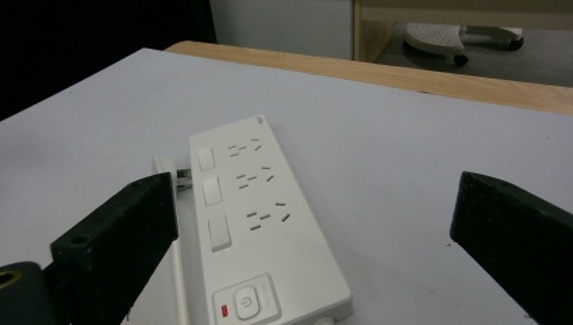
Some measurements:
Please compare pixel (295, 205) and pixel (281, 33) and say which is nearer to the camera.
pixel (295, 205)
Range to pixel (230, 226) (mm)?
218mm
How far would I have to move to get from pixel (281, 33) to pixel (295, 205) in a straight line (mm)?
1500mm
